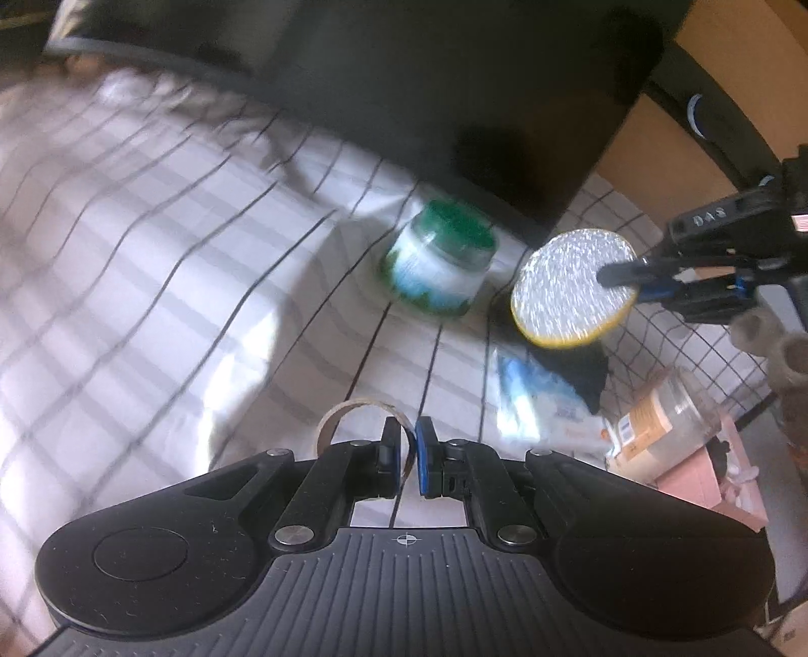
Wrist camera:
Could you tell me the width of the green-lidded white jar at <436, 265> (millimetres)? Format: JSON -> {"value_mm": 76}
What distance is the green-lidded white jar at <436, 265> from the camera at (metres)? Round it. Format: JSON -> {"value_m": 0.28}
